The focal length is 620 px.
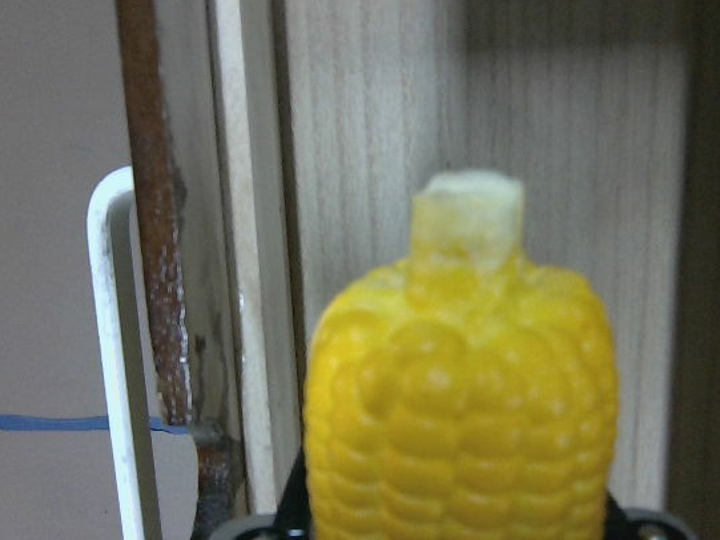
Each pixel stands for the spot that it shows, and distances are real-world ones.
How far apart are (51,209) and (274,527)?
0.298 meters

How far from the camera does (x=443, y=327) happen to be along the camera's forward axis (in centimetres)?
10.4

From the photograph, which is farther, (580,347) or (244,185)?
(244,185)

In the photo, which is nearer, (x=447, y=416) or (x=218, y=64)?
(x=447, y=416)

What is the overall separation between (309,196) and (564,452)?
0.114 meters

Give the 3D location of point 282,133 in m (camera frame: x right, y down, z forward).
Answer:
(-0.023, -0.041, 0.184)

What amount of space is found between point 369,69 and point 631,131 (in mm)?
80

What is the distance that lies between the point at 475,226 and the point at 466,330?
0.059ft

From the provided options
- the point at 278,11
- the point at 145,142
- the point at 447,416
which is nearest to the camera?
the point at 447,416

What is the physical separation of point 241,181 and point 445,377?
3.24 inches

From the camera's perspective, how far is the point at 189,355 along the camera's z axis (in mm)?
155

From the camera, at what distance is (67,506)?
1.273 feet

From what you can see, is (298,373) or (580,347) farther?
(298,373)

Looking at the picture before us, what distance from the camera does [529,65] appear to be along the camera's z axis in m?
0.179

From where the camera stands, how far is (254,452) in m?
0.169

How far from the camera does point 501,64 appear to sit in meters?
0.179

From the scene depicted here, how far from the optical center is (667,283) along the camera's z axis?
7.33 inches

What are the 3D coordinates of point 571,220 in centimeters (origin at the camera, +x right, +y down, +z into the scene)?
(6.5, -1.5, 18.6)

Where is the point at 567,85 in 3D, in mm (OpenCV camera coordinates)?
(62, -55, 178)

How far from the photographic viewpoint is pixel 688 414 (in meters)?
0.192

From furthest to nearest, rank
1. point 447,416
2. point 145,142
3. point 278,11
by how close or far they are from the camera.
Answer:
point 278,11 → point 145,142 → point 447,416

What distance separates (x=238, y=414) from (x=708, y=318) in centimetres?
14.1

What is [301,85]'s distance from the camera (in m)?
0.183
